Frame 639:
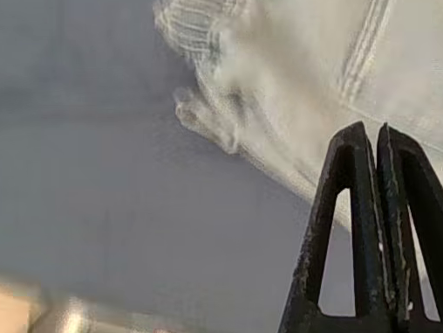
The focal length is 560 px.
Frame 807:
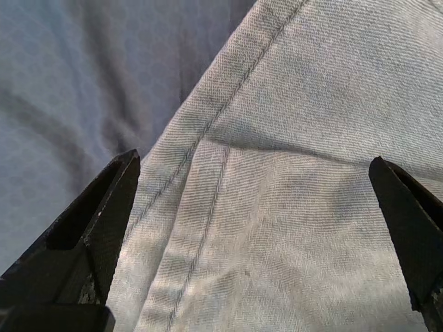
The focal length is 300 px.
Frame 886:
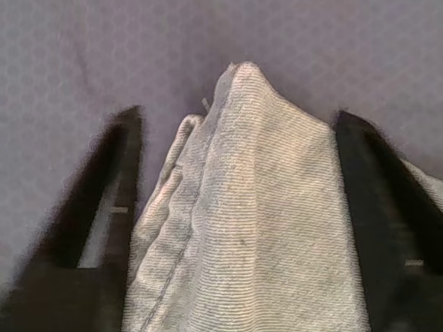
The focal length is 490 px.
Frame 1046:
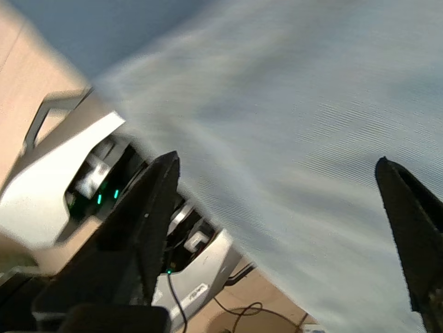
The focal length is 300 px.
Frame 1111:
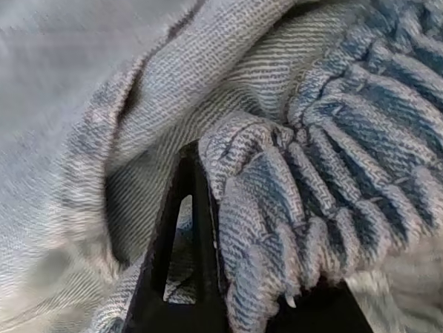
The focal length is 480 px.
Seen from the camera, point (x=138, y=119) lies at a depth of 5.3 inches.
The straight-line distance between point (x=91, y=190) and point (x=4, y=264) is 1.8 inches.
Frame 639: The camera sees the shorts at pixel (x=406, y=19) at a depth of 13.6 inches.
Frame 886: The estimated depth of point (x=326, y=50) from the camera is 9.2 inches.
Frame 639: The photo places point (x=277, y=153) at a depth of 15.6 inches.
